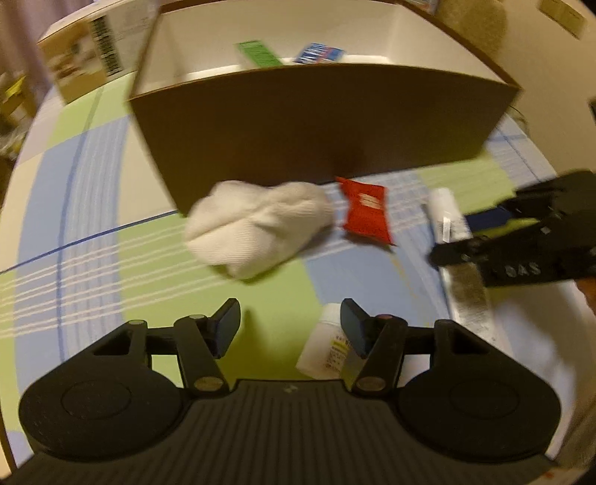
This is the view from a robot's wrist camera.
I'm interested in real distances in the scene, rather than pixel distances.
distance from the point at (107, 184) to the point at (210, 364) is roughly two hundred fifty millimetres
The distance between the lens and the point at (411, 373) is one hundred sixty-five millimetres.
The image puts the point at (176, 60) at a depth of two hundred ninety-seven millimetres.
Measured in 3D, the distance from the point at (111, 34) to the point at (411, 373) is five hundred thirty-five millimetres.
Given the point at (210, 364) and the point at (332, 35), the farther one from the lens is the point at (332, 35).
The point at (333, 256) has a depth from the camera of two hundred thirteen millimetres.
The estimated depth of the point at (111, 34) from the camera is two hundred sixty-one millimetres.
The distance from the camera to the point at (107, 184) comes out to two hundred thirty-five millimetres.
